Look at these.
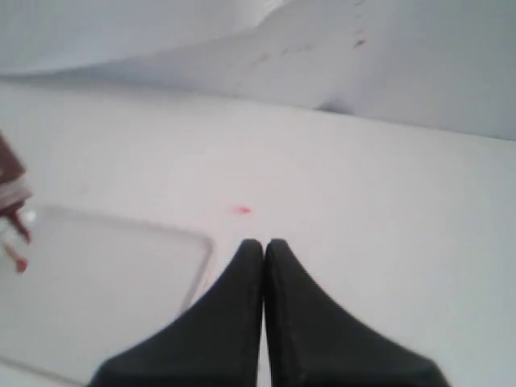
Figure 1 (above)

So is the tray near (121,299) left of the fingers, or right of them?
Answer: left
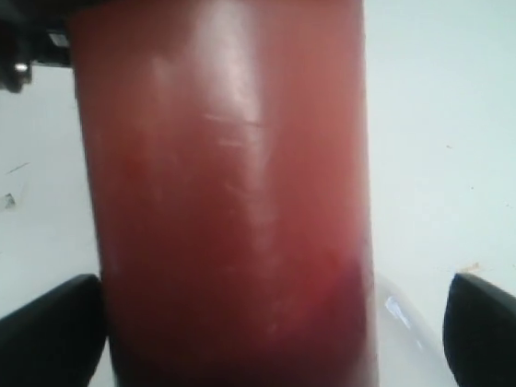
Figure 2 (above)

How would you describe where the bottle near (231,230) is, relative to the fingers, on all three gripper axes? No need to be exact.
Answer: 8 mm to the left / 38 mm up / 22 mm back
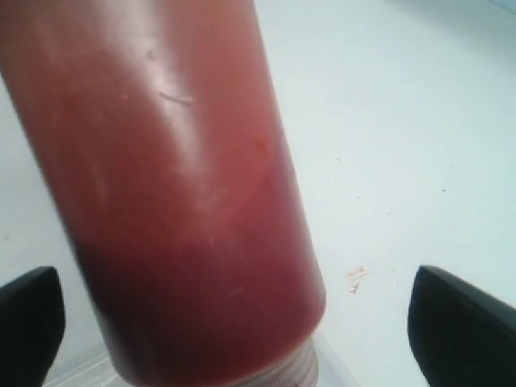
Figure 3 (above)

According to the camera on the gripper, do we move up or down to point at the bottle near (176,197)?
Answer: up
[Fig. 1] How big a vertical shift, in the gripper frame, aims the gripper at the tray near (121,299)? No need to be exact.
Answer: 191 mm down
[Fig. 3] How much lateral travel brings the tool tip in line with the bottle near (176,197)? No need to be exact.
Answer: 12 mm to the left
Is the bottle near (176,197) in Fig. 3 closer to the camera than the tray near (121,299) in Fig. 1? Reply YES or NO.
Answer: YES
